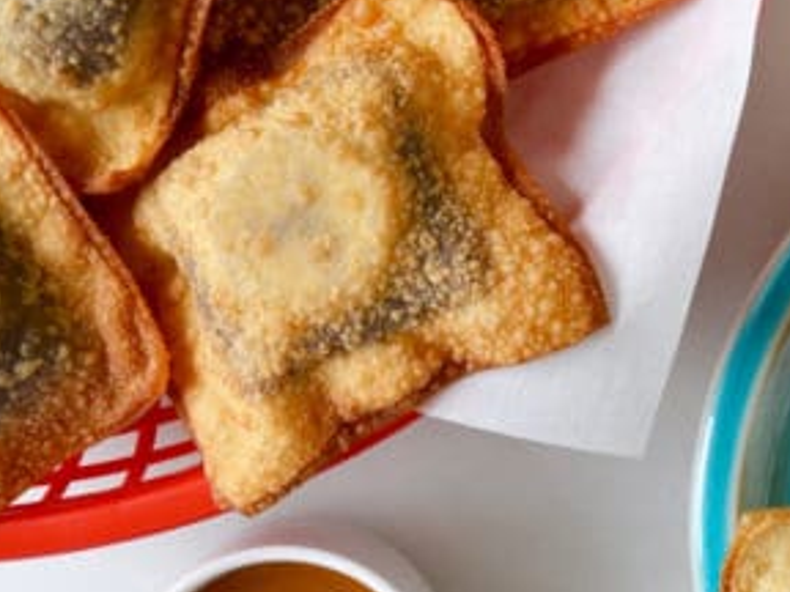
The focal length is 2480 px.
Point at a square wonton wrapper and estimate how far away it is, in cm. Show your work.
Position in the image: (352, 242)
Edge pixels: (209, 478), (484, 28)
Apparent size = √((484 − 209)² + (478 − 28)²) = 527 px
True size ≈ 11.0 cm
Depth = focal length × true size / apparent size = 2480 × 11.0 / 527 = 51.8 cm
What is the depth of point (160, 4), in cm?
52.1
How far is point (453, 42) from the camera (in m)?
0.52
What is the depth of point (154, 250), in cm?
53.5
